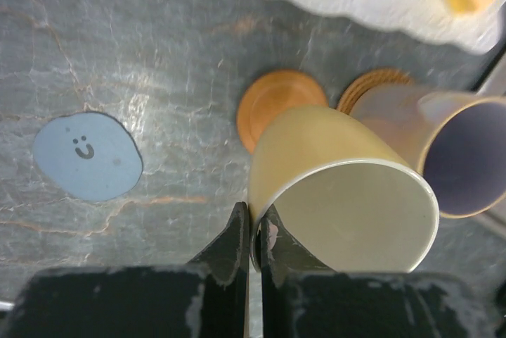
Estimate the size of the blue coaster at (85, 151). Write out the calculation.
True span: about 8.1 cm
Opposite edges: (67, 117), (108, 199)
Span in pixels = sqrt((108 - 67)^2 + (199 - 117)^2) = 92 px
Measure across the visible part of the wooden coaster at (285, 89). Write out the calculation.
True span: about 8.3 cm
Opposite edges: (237, 126), (313, 79)
Span in pixels = sqrt((313 - 237)^2 + (126 - 79)^2) = 89 px
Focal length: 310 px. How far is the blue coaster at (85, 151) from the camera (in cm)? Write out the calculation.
Depth = focal length * true span / span in pixels = 310 * 8.1 / 92 = 27.3 cm
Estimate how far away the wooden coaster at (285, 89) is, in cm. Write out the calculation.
Depth = focal length * true span / span in pixels = 310 * 8.3 / 89 = 28.9 cm
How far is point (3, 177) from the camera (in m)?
0.27
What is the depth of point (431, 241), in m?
0.13
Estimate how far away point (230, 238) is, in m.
0.10
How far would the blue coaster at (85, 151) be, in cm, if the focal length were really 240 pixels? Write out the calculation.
Depth = focal length * true span / span in pixels = 240 * 8.1 / 92 = 21.1 cm
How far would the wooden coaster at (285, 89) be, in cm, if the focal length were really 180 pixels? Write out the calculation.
Depth = focal length * true span / span in pixels = 180 * 8.3 / 89 = 16.8 cm
